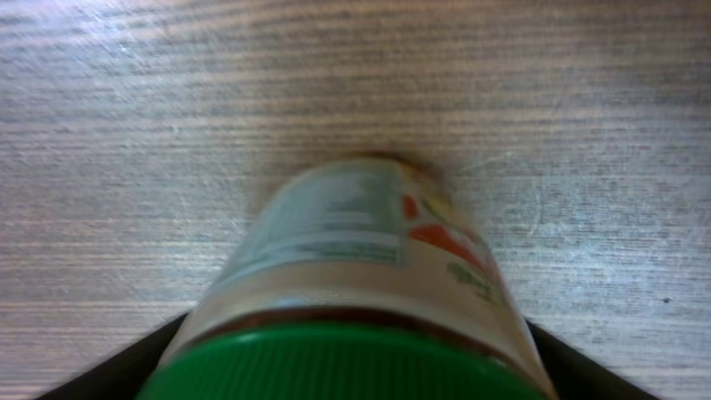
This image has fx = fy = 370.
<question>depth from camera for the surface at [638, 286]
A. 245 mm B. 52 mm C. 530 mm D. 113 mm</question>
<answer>D</answer>
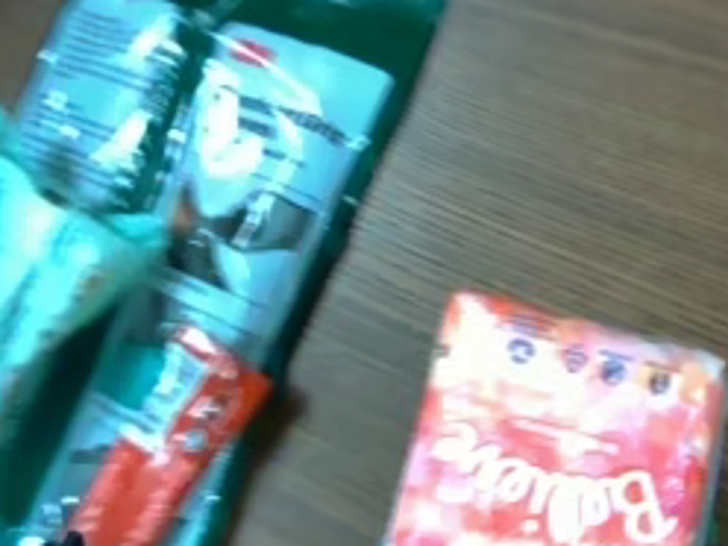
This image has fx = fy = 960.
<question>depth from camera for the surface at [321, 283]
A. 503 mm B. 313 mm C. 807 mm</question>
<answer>B</answer>
